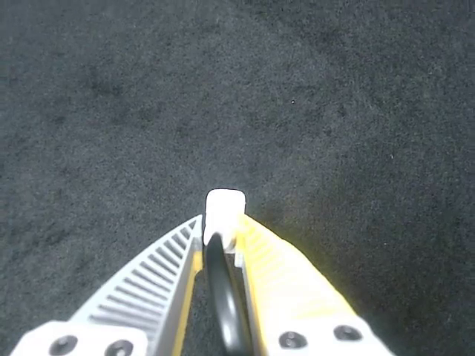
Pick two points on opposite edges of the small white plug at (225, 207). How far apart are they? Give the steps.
True span ≈ 2.0 cm
Edge pixels: (222, 238), (227, 189)
Span in the image = √((227 − 222)² + (238 − 189)²) = 49 px
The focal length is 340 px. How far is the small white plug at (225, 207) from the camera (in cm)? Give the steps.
Distance = focal length × true span ÷ span in the image = 340 × 2.0 ÷ 49 = 13.9 cm
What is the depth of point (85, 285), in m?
0.163
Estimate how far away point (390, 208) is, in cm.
17.7
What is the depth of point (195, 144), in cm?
17.9
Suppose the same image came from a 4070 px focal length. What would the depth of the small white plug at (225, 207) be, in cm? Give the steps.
Distance = focal length × true span ÷ span in the image = 4070 × 2.0 ÷ 49 = 166.1 cm
